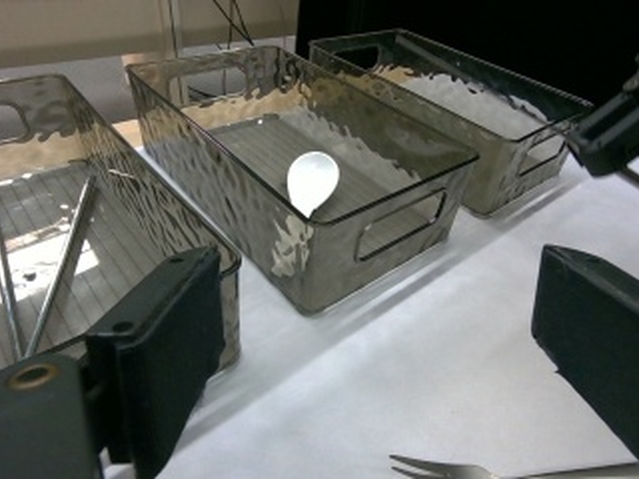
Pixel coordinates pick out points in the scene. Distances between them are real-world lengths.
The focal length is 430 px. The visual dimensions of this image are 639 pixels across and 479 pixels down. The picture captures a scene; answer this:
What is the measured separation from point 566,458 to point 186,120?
12.14 inches

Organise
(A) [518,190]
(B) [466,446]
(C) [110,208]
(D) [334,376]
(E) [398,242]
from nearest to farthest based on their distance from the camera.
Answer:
(B) [466,446] < (D) [334,376] < (E) [398,242] < (C) [110,208] < (A) [518,190]

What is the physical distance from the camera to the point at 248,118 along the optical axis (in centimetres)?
47.0

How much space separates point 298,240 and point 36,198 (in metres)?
0.230

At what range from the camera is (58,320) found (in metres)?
0.258

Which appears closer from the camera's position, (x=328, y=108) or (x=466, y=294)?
(x=466, y=294)

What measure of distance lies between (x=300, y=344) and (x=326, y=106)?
9.73 inches

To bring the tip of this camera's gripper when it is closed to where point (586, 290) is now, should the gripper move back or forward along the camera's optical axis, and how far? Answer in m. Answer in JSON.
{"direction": "back", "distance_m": 0.036}

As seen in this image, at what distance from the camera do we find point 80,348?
16.3 centimetres

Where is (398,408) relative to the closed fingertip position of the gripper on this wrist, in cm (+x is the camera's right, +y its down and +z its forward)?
(2.6, 8.5, 12.1)

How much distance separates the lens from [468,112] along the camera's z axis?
50.7cm

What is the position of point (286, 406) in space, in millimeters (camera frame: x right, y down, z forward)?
(-17, 88, 229)

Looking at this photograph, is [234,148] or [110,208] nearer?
[110,208]

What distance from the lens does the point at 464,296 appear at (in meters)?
0.301

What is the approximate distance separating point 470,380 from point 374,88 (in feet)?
0.934

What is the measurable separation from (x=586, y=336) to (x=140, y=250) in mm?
288

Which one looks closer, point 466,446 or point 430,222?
point 466,446

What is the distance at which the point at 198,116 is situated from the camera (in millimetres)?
437

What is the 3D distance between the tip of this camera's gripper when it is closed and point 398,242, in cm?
18.4

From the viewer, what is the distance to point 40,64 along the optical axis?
4.413 feet

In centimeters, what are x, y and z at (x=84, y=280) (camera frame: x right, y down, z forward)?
(-14.9, 2.6, 28.2)

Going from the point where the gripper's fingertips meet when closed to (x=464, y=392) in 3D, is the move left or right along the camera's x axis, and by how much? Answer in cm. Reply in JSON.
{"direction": "right", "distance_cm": 6.6}

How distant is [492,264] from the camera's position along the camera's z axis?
32.9 centimetres

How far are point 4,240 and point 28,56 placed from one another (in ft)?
4.322

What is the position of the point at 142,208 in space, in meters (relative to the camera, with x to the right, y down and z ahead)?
(-0.120, -0.021, 0.301)

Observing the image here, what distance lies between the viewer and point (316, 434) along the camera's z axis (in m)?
0.219

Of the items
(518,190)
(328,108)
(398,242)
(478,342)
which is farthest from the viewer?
(328,108)
